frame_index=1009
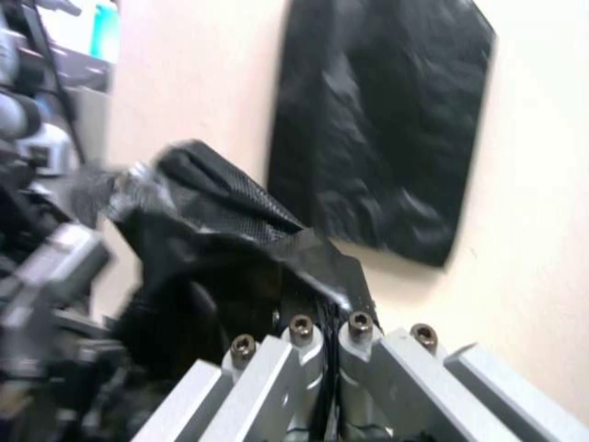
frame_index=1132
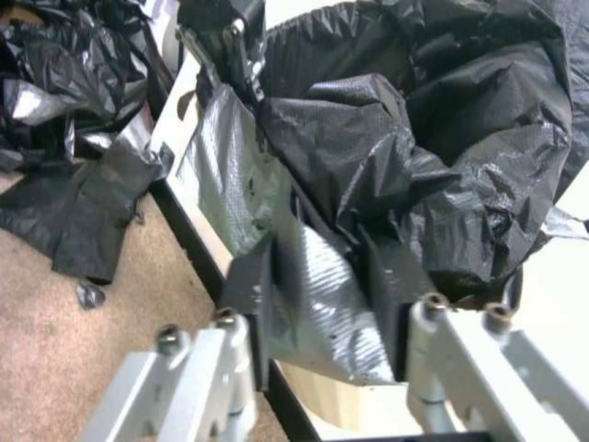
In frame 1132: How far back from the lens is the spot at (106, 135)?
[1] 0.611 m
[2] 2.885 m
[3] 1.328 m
[1]

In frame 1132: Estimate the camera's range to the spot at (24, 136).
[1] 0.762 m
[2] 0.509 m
[2]

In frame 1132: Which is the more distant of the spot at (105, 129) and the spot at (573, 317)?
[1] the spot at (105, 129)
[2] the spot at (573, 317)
[1]

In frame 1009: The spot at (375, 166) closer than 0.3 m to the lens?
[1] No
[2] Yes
[1]

